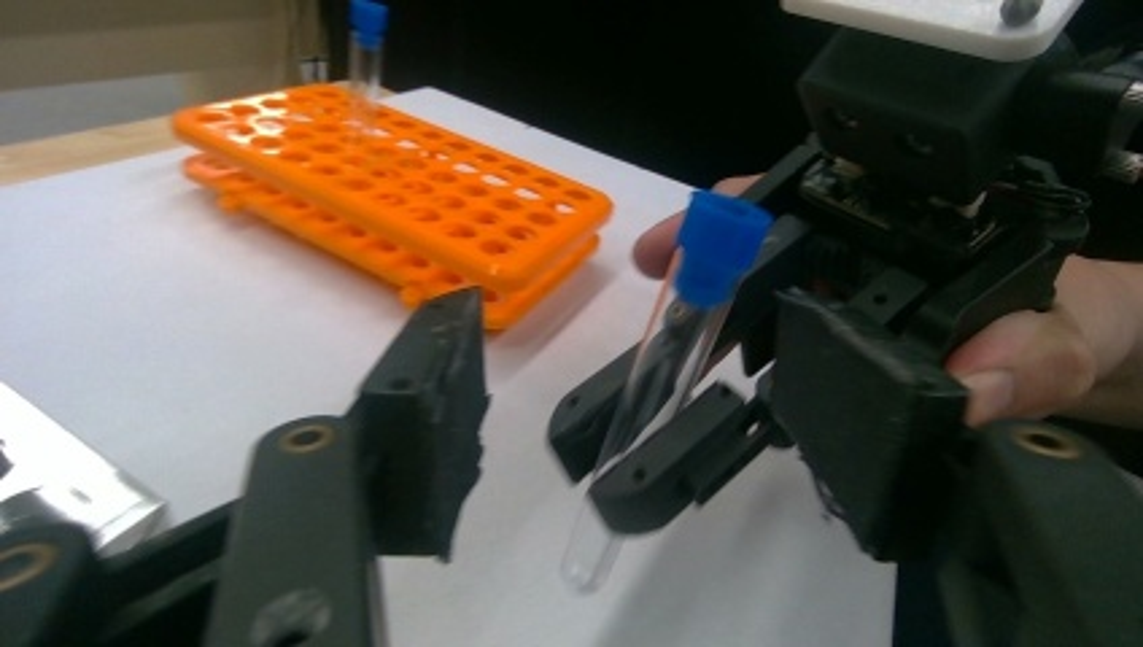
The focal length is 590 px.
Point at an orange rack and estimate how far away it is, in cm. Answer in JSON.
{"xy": [421, 206], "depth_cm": 30.8}
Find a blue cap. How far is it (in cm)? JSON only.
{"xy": [729, 222], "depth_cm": 10.7}
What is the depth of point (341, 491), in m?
0.06
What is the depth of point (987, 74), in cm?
12.5
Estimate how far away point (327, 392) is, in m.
0.26
